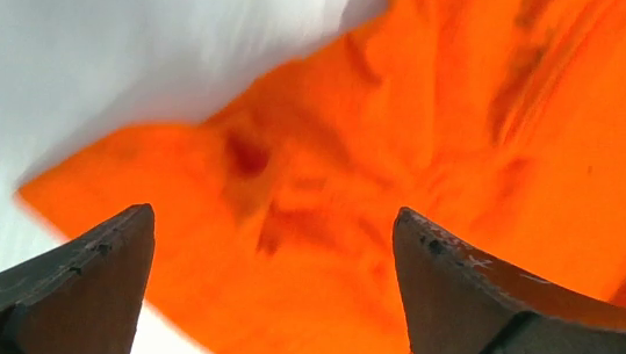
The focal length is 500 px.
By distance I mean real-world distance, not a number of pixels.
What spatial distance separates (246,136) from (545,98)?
0.355 ft

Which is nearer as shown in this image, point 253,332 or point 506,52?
point 506,52

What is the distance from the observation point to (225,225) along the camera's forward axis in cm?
18.7

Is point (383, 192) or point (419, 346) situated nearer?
point (419, 346)

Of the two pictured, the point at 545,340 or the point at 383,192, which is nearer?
the point at 545,340

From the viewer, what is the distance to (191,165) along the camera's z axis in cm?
17.8

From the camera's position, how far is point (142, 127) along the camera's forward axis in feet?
0.562

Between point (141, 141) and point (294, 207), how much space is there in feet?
0.197

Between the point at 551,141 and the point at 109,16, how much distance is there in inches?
6.44

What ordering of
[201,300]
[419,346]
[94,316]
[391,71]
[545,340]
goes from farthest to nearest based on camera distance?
[201,300] > [391,71] > [419,346] > [94,316] > [545,340]

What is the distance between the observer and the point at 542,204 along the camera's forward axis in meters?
0.206

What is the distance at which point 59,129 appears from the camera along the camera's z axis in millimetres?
163

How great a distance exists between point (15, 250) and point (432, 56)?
0.164 metres

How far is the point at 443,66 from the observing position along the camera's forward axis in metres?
0.173

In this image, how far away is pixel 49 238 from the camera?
17.8cm

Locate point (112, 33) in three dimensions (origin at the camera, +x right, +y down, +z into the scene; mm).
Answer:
(-66, -47, 156)

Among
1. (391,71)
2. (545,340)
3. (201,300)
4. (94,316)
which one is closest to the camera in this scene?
(545,340)

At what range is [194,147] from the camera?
0.178 metres

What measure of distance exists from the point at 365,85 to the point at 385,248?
67 millimetres

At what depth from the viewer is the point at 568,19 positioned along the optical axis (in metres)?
0.182

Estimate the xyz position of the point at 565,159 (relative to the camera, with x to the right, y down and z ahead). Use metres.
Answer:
(0.096, -0.007, 0.200)

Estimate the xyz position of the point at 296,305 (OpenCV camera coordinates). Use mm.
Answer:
(-8, 53, 212)

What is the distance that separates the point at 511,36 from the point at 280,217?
0.104 metres
